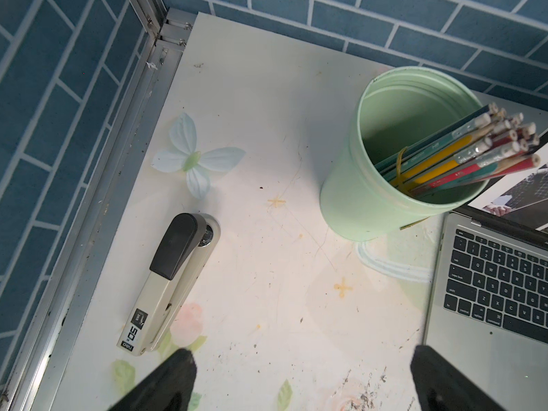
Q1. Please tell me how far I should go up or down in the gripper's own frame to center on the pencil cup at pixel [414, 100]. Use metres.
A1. 0.085 metres up

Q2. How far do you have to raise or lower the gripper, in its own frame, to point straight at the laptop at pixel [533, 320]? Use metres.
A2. 0.155 metres down

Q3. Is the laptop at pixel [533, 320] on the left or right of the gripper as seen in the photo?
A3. right

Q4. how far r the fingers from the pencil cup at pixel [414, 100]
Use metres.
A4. 0.201 metres

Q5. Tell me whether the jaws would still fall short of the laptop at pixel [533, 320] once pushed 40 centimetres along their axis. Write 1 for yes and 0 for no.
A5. 0

